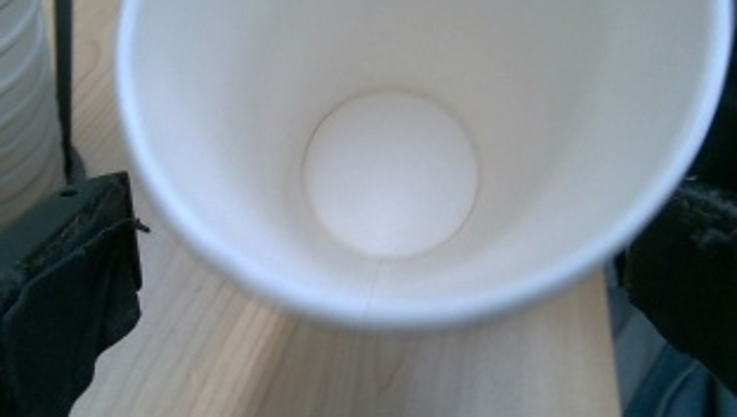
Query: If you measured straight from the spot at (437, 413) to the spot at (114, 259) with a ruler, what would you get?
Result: Around 19.6 centimetres
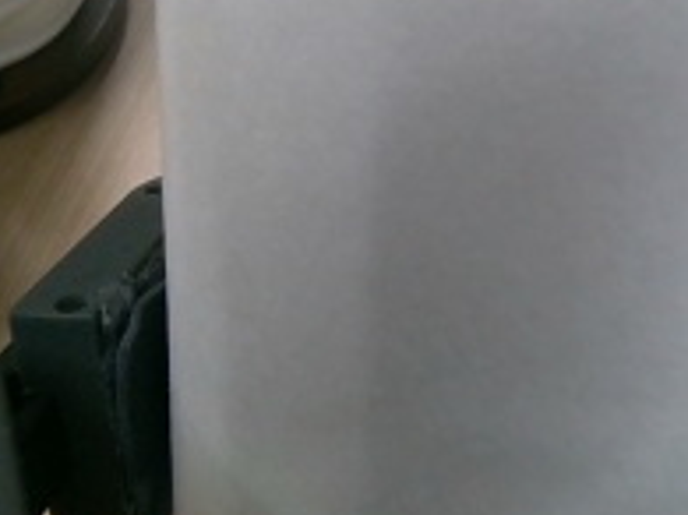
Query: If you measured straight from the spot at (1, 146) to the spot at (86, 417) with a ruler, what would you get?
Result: Around 16.2 centimetres
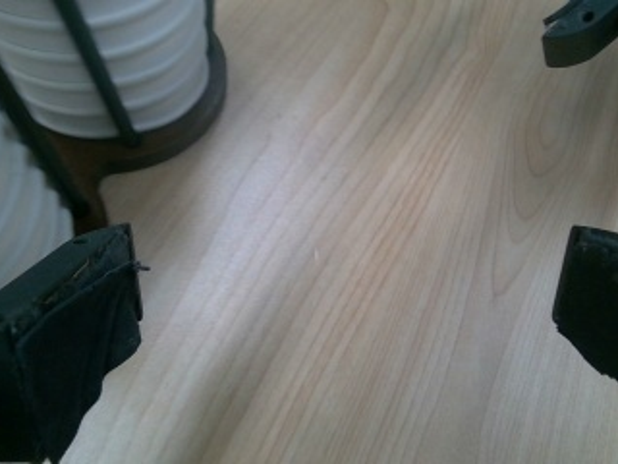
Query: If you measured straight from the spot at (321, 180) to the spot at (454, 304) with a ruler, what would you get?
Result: Around 8.2 centimetres
